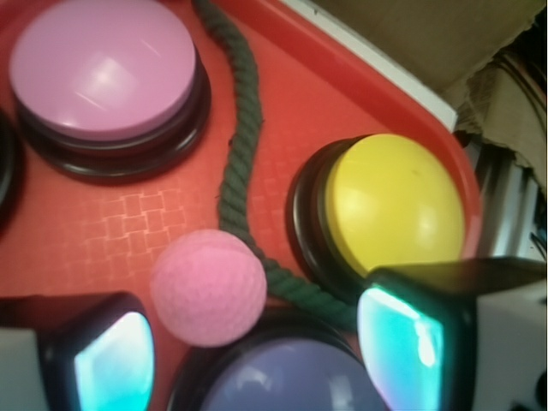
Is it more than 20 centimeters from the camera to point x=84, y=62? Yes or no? No.
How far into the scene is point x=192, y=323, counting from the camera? Close to 8.9 centimeters.
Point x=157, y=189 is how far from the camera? I'd say 12.9 centimeters.
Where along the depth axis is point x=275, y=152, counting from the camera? About 15.0 centimeters from the camera.
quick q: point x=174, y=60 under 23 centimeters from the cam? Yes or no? Yes.
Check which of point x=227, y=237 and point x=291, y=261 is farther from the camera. That would be point x=291, y=261.
